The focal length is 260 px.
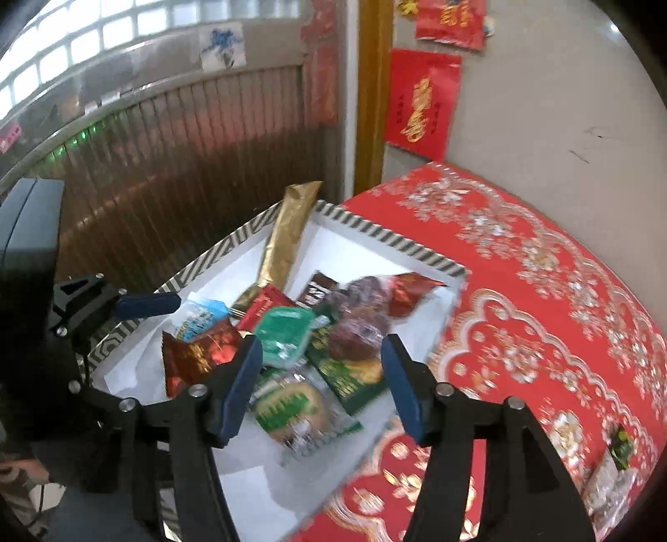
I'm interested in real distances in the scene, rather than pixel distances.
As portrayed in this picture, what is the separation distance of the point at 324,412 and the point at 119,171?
0.423 metres

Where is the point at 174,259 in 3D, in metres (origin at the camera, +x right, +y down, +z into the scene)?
(-0.290, -0.027, 0.452)

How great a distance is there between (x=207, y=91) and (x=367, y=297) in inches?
15.69

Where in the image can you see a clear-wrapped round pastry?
[292,407]

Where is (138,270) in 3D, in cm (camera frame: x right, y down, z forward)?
(-34.7, -0.5, 40.2)

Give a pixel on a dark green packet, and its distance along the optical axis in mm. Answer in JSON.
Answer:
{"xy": [346, 377], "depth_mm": 181}

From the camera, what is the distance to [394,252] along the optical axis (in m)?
0.267

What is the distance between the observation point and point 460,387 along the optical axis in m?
0.181

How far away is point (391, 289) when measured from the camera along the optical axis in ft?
0.674

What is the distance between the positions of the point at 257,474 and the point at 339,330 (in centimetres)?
12.9

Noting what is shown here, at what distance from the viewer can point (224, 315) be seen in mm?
214

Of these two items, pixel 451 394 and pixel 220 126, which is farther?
pixel 220 126

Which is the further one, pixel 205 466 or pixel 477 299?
pixel 477 299

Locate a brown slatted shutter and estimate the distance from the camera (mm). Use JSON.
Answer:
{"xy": [175, 167], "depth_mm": 356}

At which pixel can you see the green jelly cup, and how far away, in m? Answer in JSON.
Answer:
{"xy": [286, 332], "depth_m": 0.183}

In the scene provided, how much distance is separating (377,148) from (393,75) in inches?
8.13

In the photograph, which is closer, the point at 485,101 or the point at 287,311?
the point at 287,311

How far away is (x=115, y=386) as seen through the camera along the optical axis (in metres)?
0.175

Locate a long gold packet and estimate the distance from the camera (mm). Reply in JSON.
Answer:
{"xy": [288, 238], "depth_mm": 253}

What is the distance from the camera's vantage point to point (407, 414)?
0.244 ft

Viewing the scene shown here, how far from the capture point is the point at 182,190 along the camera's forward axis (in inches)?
15.35

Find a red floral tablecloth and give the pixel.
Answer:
[542, 317]

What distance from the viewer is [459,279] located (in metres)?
0.230
